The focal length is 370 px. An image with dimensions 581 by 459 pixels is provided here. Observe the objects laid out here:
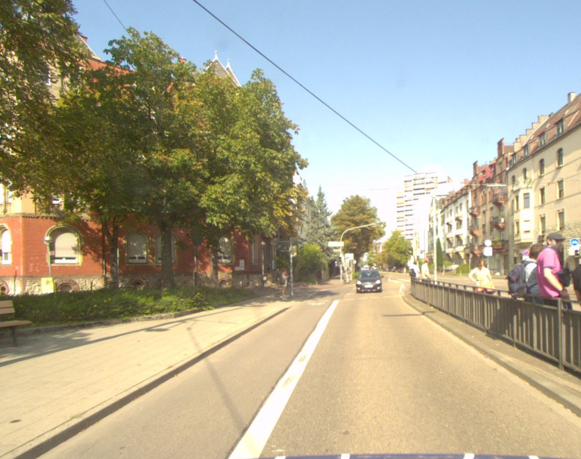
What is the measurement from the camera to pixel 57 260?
27300 millimetres

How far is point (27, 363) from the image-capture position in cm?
691

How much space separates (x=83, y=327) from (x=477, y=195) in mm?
66495

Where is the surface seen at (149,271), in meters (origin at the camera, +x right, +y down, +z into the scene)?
(-10.68, 3.43, 30.25)

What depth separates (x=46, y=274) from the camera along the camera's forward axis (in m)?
26.6

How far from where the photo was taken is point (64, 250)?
27595 mm

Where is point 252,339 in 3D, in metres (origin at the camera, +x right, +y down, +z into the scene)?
(-0.91, 2.80, 9.24)

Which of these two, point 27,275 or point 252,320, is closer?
point 252,320

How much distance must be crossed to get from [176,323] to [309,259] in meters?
34.5

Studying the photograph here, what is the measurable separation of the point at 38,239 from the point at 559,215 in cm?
4653

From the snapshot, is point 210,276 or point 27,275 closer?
point 27,275

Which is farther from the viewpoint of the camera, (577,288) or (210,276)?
(210,276)

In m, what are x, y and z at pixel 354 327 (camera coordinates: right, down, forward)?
(1.86, 2.80, 10.05)

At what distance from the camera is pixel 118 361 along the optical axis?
699cm

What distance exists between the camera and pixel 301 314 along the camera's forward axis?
45.5 feet

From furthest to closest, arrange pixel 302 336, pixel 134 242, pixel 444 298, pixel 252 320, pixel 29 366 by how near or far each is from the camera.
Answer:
pixel 134 242 > pixel 252 320 > pixel 444 298 > pixel 302 336 > pixel 29 366

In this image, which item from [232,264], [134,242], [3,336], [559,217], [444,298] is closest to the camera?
[3,336]

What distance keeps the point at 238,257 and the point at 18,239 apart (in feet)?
47.3

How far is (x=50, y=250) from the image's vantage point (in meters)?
27.0

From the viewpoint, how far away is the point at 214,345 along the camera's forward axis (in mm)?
8177

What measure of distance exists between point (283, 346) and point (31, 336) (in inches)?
215

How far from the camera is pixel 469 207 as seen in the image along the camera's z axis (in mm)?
68792

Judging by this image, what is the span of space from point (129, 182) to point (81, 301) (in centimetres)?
432
